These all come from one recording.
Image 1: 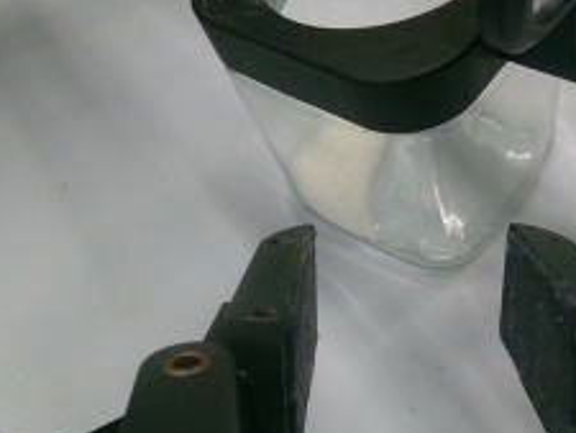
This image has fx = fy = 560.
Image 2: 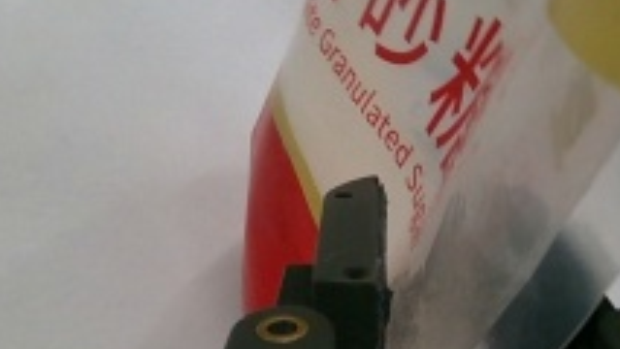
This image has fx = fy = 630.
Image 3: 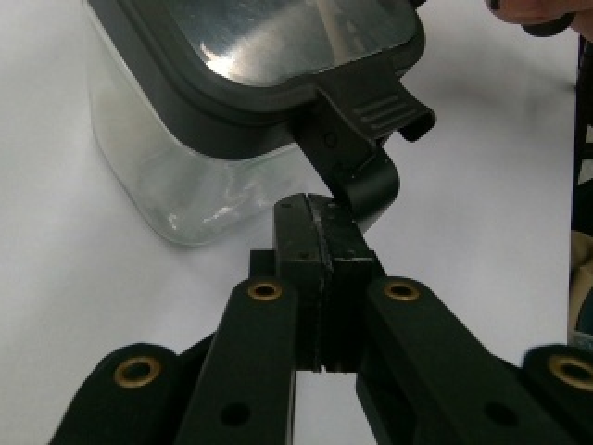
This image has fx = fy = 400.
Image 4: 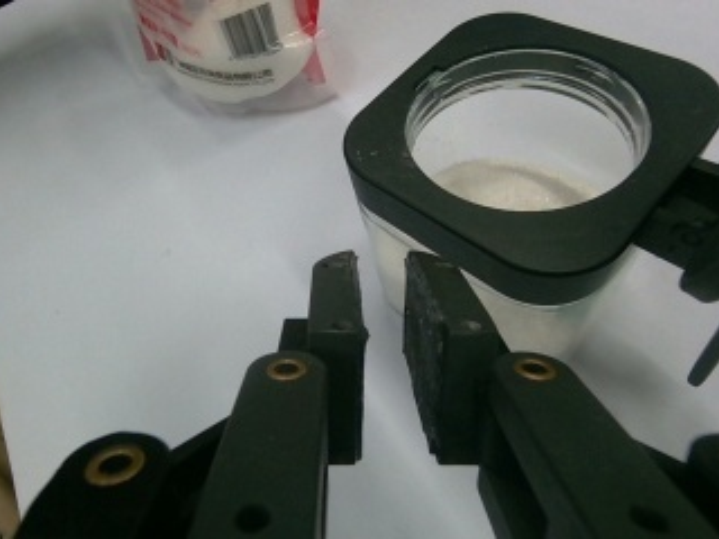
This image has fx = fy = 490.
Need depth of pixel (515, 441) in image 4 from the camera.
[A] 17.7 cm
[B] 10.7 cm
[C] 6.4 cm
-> [C]
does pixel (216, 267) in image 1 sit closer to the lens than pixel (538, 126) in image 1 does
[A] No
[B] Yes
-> [A]
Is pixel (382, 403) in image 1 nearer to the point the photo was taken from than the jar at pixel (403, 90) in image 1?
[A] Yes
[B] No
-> [B]
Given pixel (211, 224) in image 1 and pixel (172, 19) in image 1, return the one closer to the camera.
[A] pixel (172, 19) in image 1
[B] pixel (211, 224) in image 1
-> [B]
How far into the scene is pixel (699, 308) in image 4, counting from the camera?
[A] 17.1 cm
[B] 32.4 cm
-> [A]
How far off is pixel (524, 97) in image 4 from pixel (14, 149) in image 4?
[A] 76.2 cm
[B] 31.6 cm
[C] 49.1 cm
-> [B]
